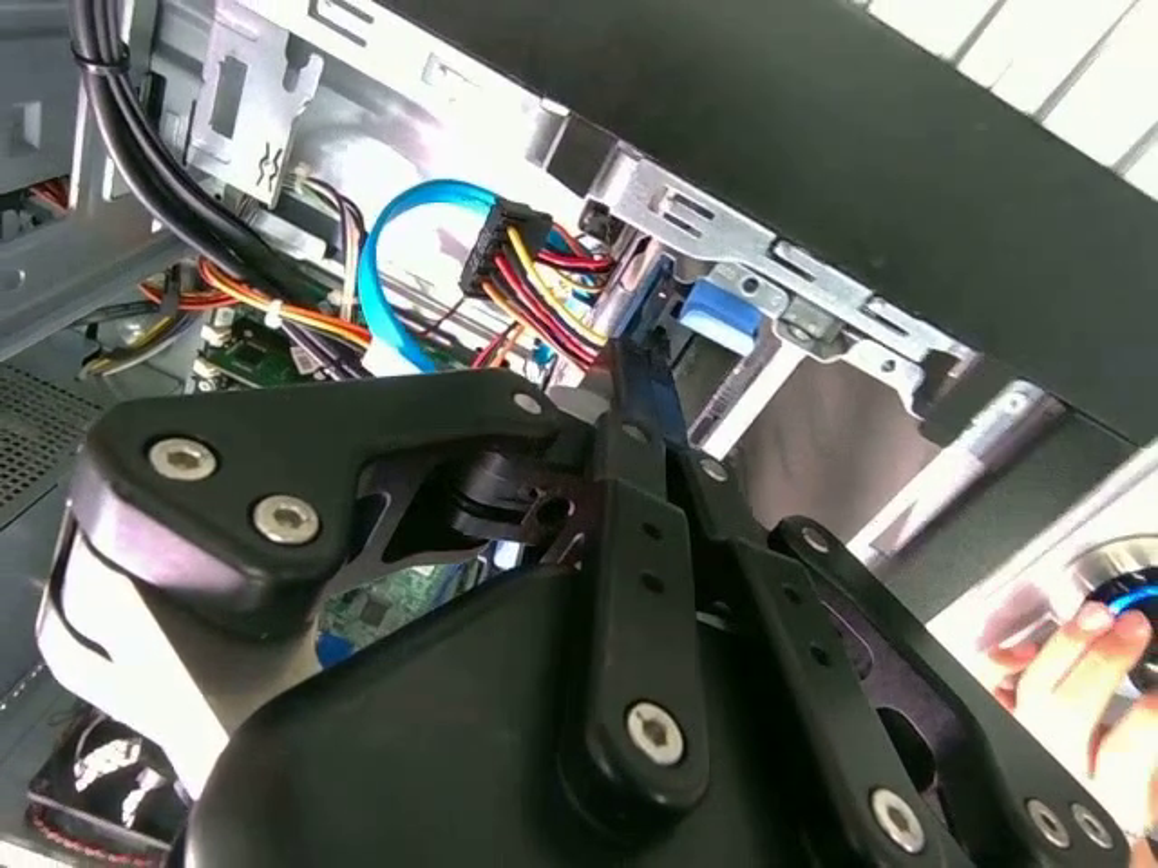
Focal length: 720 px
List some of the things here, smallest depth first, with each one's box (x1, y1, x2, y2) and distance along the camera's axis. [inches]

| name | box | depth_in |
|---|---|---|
| silver metal bracket | [849, 382, 1064, 568] | 5.7 |
| blue plastic latch | [679, 278, 762, 356] | 5.9 |
| silver metal bracket | [590, 145, 973, 412] | 6.0 |
| black cable bundle | [71, 0, 320, 306] | 7.2 |
| orange wire | [199, 259, 371, 347] | 9.3 |
| silver metal bracket | [190, 0, 324, 206] | 9.4 |
| orange wire | [139, 284, 237, 311] | 11.7 |
| green circuit board | [203, 316, 311, 389] | 12.6 |
| green circuit board | [318, 566, 447, 649] | 17.1 |

